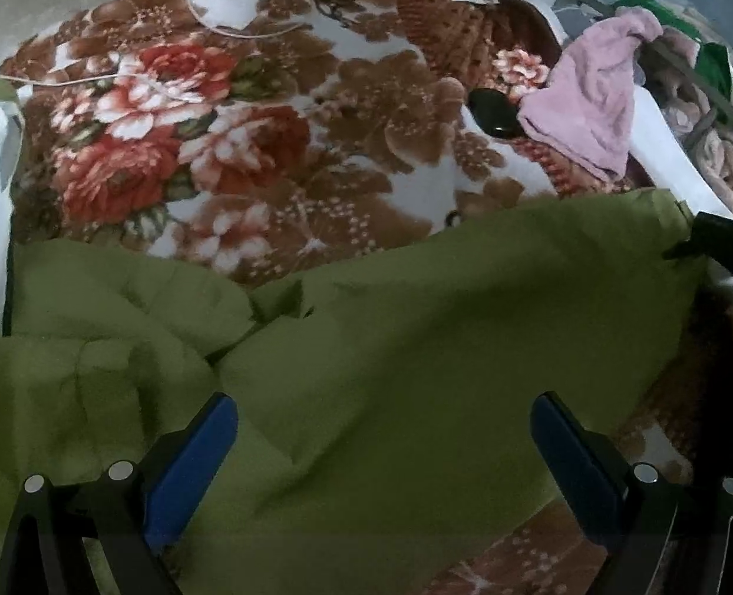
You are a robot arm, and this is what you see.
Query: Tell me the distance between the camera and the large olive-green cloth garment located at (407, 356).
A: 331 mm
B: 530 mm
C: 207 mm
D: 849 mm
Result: C: 207 mm
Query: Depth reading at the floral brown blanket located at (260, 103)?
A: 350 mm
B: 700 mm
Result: A: 350 mm
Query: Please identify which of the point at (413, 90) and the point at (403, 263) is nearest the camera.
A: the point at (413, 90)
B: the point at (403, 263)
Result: B: the point at (403, 263)
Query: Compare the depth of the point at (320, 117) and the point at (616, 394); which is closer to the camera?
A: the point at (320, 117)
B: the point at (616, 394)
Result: B: the point at (616, 394)
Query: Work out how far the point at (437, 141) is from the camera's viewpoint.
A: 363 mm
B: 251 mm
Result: A: 363 mm
